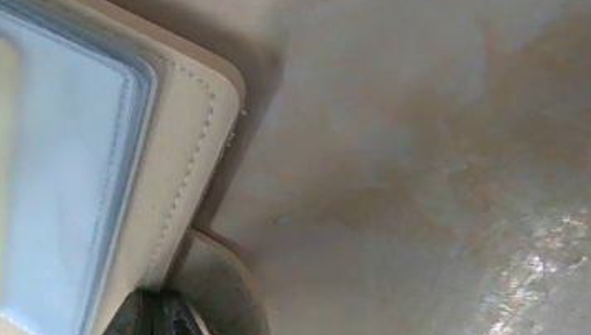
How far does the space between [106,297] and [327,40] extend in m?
0.077

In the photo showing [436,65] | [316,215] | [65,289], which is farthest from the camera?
[65,289]

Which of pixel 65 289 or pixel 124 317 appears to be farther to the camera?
pixel 65 289

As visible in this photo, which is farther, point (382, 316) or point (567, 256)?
point (382, 316)

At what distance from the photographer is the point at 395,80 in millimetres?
95

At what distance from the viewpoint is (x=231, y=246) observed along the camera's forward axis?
12.7 centimetres

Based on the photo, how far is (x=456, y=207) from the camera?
0.105 meters

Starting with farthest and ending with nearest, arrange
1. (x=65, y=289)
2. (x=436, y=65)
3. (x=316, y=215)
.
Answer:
(x=65, y=289), (x=316, y=215), (x=436, y=65)

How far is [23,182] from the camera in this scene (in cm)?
12.4

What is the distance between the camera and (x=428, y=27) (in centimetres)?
8.9

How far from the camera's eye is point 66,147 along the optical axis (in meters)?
0.115

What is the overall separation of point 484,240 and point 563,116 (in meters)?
0.024

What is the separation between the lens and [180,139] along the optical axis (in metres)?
0.109

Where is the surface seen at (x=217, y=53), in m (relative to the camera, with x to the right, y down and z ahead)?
(-0.011, -0.016, 0.101)

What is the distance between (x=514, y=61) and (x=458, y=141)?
1.3 cm

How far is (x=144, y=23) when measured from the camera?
0.100 meters

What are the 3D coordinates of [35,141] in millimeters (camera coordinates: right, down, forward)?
(-44, -5, 116)

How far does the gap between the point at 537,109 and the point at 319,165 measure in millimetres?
31

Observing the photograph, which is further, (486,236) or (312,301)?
(312,301)

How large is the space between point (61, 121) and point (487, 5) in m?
0.065

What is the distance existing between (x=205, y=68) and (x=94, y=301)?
0.067m

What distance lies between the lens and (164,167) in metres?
0.114

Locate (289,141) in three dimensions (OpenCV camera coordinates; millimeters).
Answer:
(-1, -4, 107)
